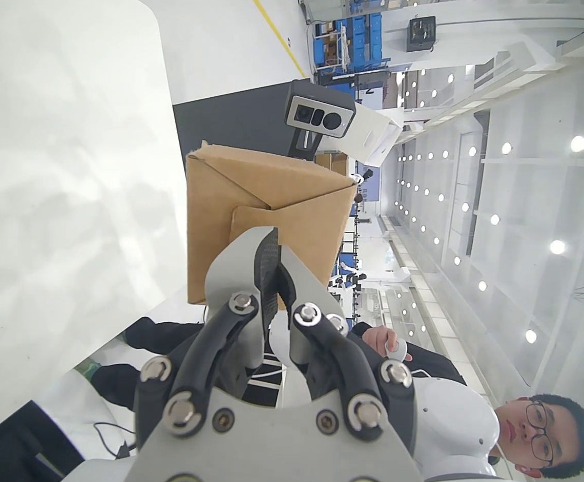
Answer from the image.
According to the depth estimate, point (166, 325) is 1.10 m from the camera.
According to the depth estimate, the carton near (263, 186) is 0.12 m from the camera.
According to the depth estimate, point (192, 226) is 0.12 m from the camera.
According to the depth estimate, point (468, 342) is 5.03 m from the camera.
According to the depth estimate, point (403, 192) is 7.41 m from the camera.
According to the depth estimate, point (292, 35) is 3.98 m from the camera.
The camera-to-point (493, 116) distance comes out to 5.05 m.
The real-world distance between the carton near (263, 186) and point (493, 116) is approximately 6.90 m.
